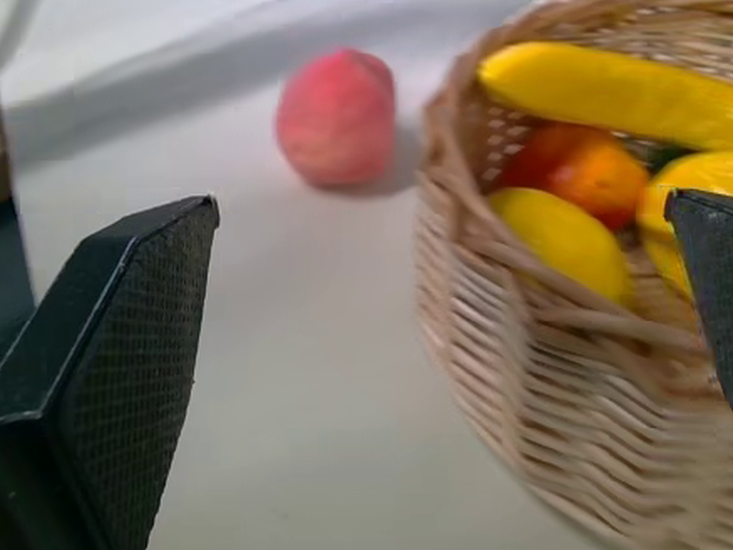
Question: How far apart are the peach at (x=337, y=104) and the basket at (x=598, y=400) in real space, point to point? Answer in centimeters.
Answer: 19.4 cm

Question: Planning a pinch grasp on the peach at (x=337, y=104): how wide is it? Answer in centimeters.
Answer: 6.0 cm

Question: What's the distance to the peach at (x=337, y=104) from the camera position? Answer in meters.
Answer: 0.319 m

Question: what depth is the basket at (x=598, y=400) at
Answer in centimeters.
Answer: 17.0 cm

